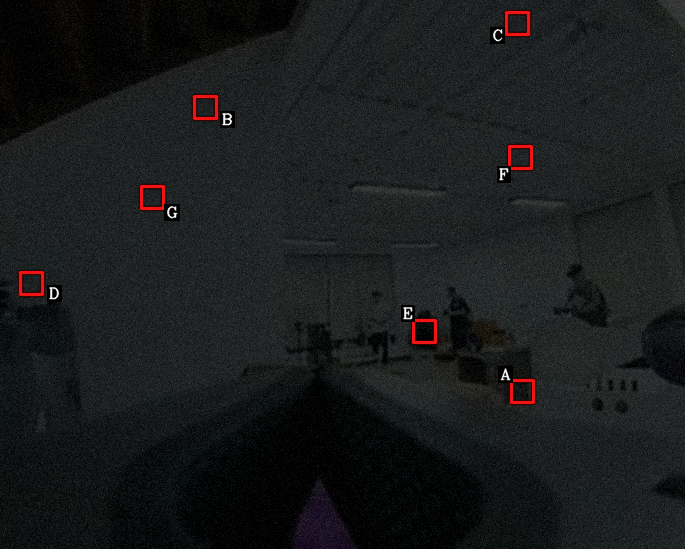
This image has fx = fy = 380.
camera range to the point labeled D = 1.2 m
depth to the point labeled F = 3.8 m
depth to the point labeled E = 5.8 m
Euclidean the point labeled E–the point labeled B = 5.0 m
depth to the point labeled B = 1.5 m
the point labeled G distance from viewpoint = 1.4 m
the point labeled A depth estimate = 4.2 m
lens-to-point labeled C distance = 1.8 m
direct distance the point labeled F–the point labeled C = 2.1 m
